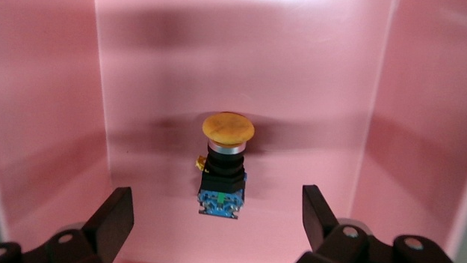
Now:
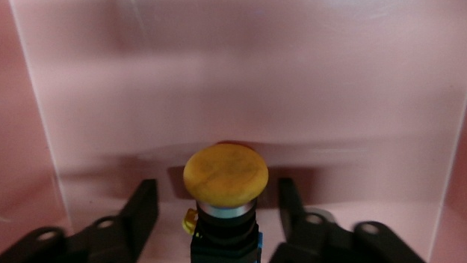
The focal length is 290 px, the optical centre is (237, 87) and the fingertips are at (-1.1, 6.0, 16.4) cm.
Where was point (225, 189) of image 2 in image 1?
[229, 134]
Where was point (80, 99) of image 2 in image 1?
[131, 78]
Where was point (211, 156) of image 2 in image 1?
[219, 118]
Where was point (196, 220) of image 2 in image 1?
[205, 162]
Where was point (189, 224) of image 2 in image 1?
[200, 164]
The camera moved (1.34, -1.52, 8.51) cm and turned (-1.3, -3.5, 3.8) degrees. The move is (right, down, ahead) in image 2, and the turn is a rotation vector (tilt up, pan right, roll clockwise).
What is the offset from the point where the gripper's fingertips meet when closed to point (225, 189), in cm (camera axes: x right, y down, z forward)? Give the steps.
Same point in image 1: (229, 134)
Lens distortion: small
Without the rotation = (229, 134) rotated by (1.3, 3.5, -3.8) degrees = (250, 127)
Parallax in y = 127 - 189 = -62 px
Pixels from centre = 127 - 87 = 40 px
Depth = (focal length * move down - pixels from centre * move ahead) / parallax = (290 * (-1.52) - 40 * 8.51) / (-62) = (-440.8 - 340.4) / (-62) = -781.2 / (-62) = 12.6 cm
Right of the camera = (x - centre x) * depth / focal length = (225 - 237) * 12.6 / 290 = -0.5 cm
Down from the camera = (y - centre y) * depth / focal length = (189 - 87) * 12.6 / 290 = 4.4 cm
From the fingertips = (right, down, depth) - fingertips = (-0.5, 4.4, 12.6) - (-1.1, 6.0, 16.4) = (0.6, -1.6, -3.8) cm
Between the fingers? no
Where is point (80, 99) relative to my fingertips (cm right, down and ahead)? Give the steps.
Same point in image 1: (131, 78)
Lens distortion: small
Without the rotation = (131, 78) rotated by (1.3, 3.5, -3.8) degrees = (150, 78)
Parallax in x = 150 - 80 = 70 px
Pixels from centre = 150 - 237 = -87 px
Depth = (focal length * move right - pixels from centre * move ahead) / parallax = (290 * 1.34 - (-87) * 8.51) / 70 = (388.6 - (-740.37)) / 70 = 1128.97 / 70 = 16.1 cm
Right of the camera = (x - centre x) * depth / focal length = (80 - 237) * 16.1 / 290 = -8.7 cm
Down from the camera = (y - centre y) * depth / focal length = (99 - 87) * 16.1 / 290 = 0.7 cm
From the fingertips = (right, down, depth) - fingertips = (-8.7, 0.7, 16.1) - (-1.1, 6.0, 16.4) = (-7.6, -5.3, -0.3) cm
Between the fingers? no
